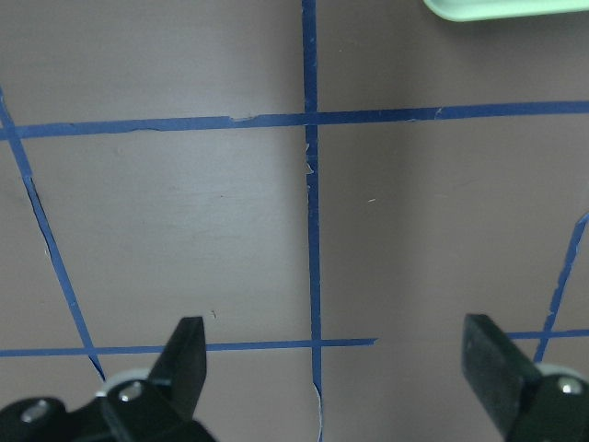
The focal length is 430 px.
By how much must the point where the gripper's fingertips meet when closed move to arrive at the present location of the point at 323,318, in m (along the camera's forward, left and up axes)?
(0.270, -0.010, -0.059)

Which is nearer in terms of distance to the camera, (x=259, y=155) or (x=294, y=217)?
(x=259, y=155)

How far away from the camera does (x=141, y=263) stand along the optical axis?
0.396 metres

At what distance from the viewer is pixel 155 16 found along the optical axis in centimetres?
30.1

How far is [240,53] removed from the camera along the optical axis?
31.3cm

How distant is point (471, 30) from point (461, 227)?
16.3cm

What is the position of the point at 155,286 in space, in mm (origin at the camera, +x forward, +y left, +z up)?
(408, 139, -64)

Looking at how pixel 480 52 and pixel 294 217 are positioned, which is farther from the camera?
pixel 294 217

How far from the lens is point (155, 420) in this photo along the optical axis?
0.086 m

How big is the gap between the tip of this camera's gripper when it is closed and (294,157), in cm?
21.2

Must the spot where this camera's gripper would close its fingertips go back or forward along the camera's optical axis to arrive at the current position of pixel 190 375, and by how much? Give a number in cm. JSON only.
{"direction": "back", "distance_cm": 3.4}

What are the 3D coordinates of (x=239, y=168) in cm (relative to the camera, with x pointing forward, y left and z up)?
(35.4, 5.1, 4.2)

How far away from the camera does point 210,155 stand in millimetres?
349

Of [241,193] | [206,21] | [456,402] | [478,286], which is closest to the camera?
[206,21]

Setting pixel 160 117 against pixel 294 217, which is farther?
pixel 294 217

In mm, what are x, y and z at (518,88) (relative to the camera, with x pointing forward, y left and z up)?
(327, -165, 100)

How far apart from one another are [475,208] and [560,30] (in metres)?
0.147

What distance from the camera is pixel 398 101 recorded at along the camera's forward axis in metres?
0.331

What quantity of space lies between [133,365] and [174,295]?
4.30 inches

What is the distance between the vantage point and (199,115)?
334mm

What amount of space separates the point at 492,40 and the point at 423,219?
149 mm

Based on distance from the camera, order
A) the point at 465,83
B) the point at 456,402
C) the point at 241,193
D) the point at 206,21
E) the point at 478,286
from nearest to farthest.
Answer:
the point at 206,21, the point at 465,83, the point at 241,193, the point at 478,286, the point at 456,402

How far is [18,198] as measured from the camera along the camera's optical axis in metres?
0.365

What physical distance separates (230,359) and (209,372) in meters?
0.031

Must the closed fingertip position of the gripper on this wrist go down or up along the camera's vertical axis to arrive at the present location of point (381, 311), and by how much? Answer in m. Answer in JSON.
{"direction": "down", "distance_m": 0.052}

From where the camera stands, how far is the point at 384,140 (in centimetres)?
34.5

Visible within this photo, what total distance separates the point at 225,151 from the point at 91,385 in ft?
1.039
